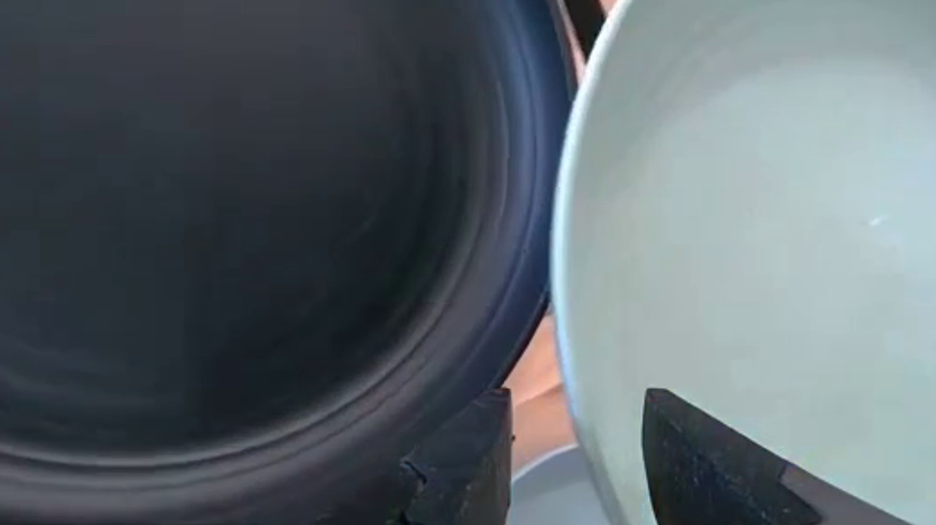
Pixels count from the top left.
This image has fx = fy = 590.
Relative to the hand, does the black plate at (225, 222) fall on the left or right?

left

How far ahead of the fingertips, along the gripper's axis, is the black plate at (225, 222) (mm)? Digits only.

48

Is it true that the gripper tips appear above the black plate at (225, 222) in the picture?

no

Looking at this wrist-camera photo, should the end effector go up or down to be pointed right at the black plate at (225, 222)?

up

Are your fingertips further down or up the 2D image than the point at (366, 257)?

down

